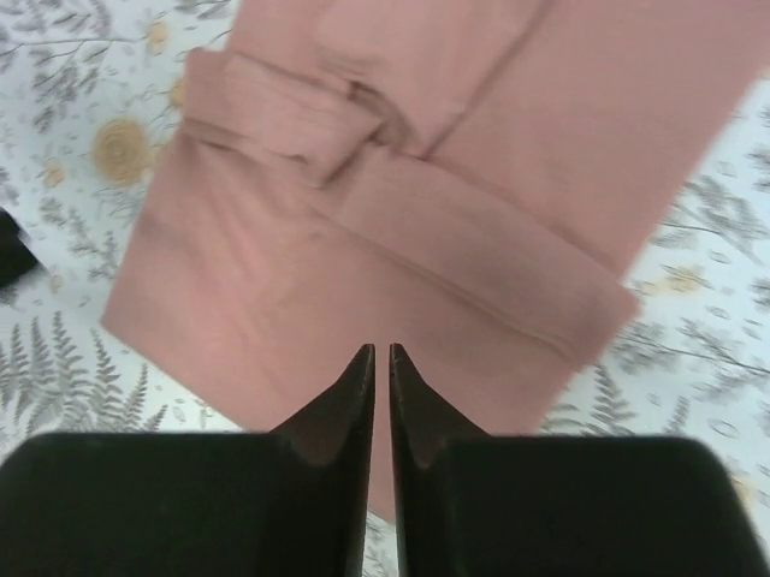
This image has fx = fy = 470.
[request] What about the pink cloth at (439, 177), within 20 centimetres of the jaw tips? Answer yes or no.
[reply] yes
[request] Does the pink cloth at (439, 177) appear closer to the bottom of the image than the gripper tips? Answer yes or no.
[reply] no
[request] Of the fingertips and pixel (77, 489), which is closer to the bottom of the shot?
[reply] pixel (77, 489)
